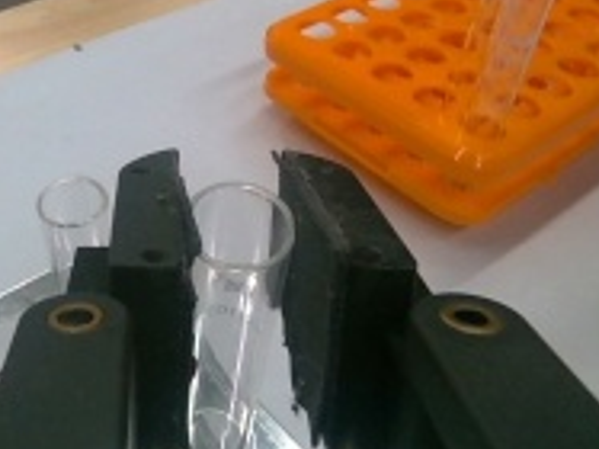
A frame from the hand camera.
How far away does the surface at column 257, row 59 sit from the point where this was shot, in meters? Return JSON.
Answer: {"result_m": 0.388}
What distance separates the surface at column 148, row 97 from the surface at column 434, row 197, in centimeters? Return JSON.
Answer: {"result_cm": 15.3}
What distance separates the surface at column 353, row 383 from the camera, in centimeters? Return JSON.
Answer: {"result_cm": 8.8}
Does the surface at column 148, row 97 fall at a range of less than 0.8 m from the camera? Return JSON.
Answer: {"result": true}
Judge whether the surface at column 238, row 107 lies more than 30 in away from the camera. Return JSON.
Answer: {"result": false}
